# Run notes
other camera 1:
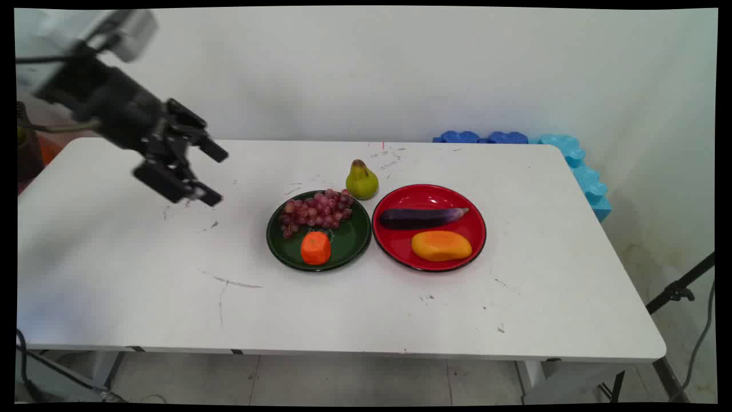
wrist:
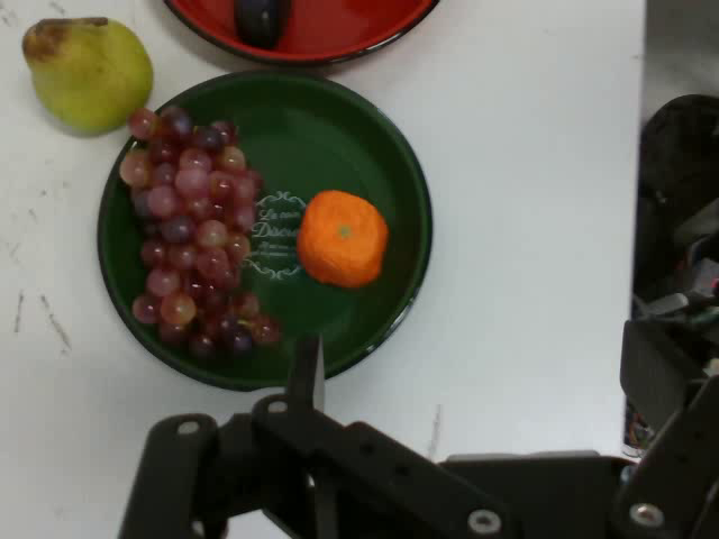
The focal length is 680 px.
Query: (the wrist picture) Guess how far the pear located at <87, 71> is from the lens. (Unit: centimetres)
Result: ~43.0 cm
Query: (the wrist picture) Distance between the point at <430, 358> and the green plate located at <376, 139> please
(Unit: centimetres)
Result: ~14.9 cm
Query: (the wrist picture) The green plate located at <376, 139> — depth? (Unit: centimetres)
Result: ~45.3 cm
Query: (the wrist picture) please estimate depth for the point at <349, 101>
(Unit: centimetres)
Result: ~45.4 cm
